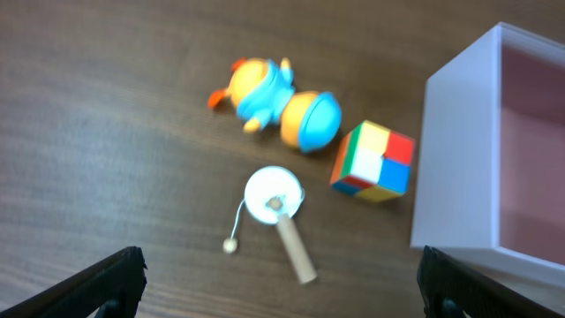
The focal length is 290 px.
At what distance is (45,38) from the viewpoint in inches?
10.47

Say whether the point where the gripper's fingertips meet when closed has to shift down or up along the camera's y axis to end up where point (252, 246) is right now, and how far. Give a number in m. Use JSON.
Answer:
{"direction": "down", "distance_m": 0.041}

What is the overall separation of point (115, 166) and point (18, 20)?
0.561 feet

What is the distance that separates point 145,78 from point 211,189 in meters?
0.126

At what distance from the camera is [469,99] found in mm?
248

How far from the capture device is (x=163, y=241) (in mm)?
237

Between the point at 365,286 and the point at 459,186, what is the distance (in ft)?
0.386

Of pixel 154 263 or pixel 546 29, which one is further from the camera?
pixel 546 29

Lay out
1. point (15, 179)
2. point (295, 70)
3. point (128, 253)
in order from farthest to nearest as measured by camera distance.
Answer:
point (295, 70)
point (15, 179)
point (128, 253)

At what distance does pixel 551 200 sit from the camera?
12.44 inches

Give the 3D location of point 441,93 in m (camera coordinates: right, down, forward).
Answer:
(0.164, -0.069, 0.294)

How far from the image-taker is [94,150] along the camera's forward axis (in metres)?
0.247

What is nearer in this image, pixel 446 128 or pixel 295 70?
pixel 446 128

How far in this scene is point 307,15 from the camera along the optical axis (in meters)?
0.328

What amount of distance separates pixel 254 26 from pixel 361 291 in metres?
0.286

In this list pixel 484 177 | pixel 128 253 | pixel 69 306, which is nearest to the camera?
pixel 69 306

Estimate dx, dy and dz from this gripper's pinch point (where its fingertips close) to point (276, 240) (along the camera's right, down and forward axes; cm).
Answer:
(-0.5, 3.8, 15.8)

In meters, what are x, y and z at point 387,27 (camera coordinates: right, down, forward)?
(0.126, -0.159, 0.344)

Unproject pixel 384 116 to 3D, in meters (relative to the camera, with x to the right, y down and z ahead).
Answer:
(0.109, -0.047, 0.309)

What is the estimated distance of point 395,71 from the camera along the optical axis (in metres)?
0.328

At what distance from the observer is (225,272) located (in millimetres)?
239

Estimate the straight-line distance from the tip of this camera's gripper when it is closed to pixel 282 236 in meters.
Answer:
0.150

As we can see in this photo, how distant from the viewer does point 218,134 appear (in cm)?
27.1

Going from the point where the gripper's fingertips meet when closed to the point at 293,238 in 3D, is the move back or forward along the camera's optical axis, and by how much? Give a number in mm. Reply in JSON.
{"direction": "forward", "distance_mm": 145}

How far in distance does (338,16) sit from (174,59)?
0.635ft

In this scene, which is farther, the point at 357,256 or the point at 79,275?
the point at 357,256

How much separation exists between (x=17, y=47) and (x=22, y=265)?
0.634 feet
